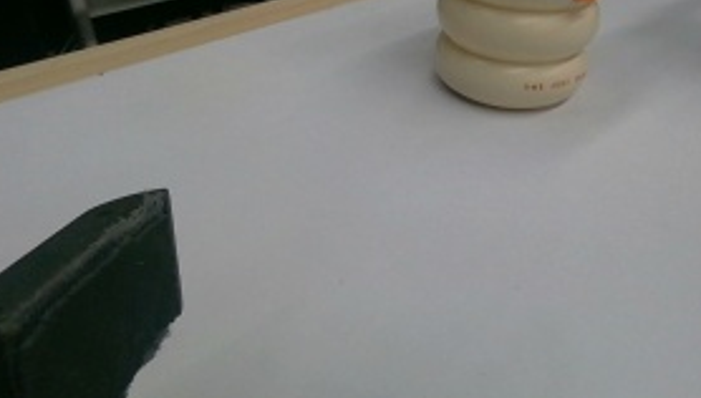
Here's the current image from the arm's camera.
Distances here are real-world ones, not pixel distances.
Measure the point at (369, 290) to the point at (109, 338), straight line. Answer: About 0.168 m apart.
depth from camera for the point at (109, 338) Answer: Maybe 0.070 m.
The point at (268, 81) farther than the point at (369, 290) by? Answer: It's 0.143 m deeper.
Depth of the point at (427, 371) from the viewer? Answer: About 0.202 m from the camera.
Which would the camera see as farther away: the point at (102, 396) or the point at (311, 164)? Answer: That's the point at (311, 164).
Depth to the point at (412, 280), please. Answer: About 0.237 m.
How far apart, point to point, are the point at (412, 280) and the point at (102, 396)? Answer: 0.177 m or so.
